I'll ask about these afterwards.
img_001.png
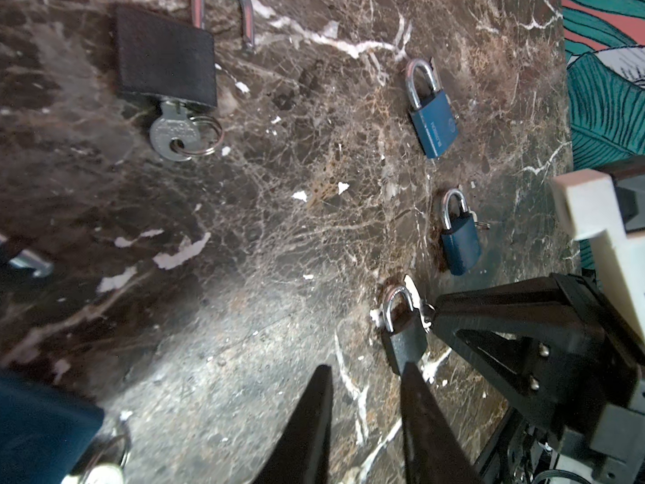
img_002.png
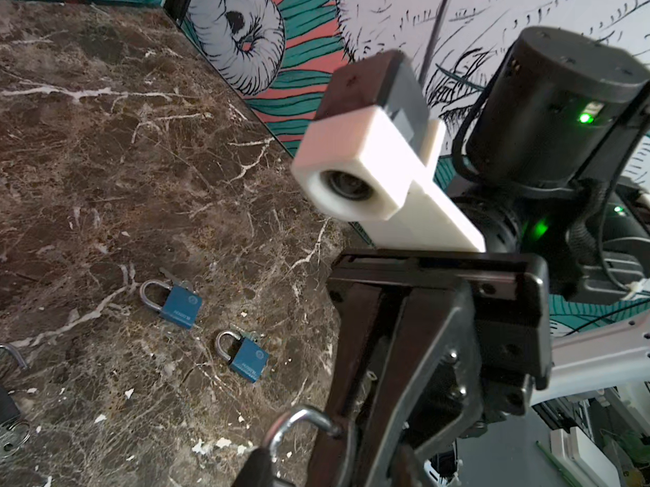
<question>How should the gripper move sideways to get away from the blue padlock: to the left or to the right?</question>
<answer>Right</answer>
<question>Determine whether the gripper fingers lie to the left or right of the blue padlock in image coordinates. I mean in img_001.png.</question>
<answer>Left</answer>
